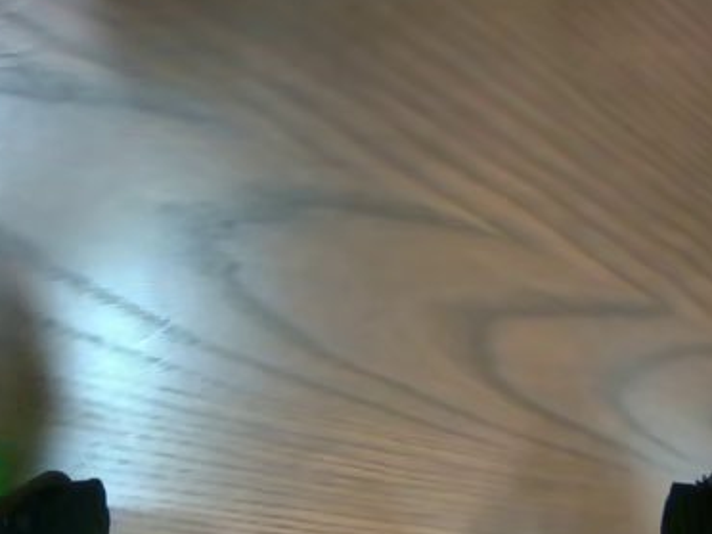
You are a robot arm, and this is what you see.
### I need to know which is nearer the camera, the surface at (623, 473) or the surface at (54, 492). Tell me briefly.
Should be the surface at (54, 492).

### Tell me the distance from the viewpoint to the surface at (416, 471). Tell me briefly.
About 28.3 cm from the camera.

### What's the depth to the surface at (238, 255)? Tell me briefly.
Depth: 20.1 cm.

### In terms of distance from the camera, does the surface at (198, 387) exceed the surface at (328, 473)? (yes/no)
no

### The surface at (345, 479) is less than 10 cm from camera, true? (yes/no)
no

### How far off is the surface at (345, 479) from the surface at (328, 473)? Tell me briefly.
Around 1.0 cm.

